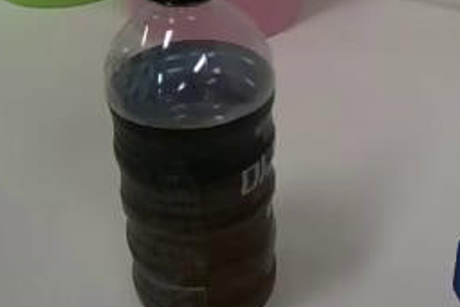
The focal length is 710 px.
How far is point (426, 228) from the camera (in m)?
0.372
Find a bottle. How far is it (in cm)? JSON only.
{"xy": [192, 150], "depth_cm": 26.7}
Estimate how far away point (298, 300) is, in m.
0.338
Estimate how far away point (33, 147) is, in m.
0.459
